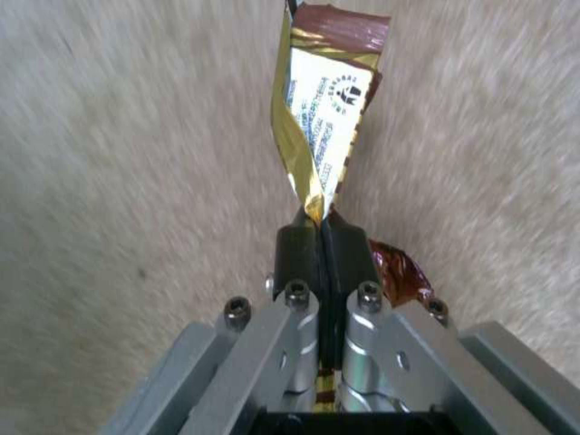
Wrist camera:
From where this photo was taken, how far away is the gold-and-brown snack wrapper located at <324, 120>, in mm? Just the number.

132

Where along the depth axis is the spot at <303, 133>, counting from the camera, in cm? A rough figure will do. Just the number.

14

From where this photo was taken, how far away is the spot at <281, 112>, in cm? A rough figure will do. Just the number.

14

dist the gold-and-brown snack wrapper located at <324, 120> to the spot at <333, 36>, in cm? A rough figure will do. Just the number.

3

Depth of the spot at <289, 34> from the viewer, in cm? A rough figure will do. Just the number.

13

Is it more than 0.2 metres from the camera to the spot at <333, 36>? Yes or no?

No

